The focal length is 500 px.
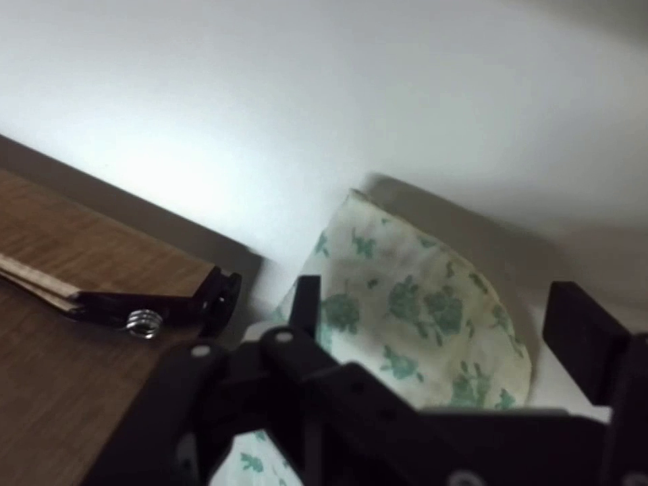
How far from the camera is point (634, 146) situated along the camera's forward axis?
0.176 m

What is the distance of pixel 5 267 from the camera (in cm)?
16.8

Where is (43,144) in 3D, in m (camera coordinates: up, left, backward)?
(0.040, 0.115, -0.209)

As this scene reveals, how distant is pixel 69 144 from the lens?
0.207m

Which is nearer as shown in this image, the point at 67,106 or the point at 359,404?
the point at 359,404

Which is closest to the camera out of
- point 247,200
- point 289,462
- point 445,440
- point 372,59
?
point 445,440

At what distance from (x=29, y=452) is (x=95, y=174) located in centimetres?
11.0

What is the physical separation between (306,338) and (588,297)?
8.5cm

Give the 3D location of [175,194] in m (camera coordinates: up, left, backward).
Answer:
(0.020, 0.061, -0.205)

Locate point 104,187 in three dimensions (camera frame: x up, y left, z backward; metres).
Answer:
(0.023, 0.091, -0.209)

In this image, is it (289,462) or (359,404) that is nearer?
(359,404)

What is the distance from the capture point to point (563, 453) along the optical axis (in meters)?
0.084

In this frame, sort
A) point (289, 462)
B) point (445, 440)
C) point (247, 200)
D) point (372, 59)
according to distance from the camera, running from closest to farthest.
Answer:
point (445, 440) < point (289, 462) < point (372, 59) < point (247, 200)

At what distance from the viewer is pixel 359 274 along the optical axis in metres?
0.170

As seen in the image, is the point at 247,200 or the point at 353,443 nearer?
the point at 353,443

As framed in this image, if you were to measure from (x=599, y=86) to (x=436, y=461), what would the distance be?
15.6 centimetres

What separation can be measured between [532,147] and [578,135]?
16 mm

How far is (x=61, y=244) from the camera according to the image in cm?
17.7

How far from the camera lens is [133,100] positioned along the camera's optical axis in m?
0.198

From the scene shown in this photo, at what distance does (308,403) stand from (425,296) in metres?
0.076

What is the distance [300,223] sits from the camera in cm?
20.0

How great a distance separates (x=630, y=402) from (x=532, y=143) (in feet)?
0.381

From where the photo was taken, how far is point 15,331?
16.6cm
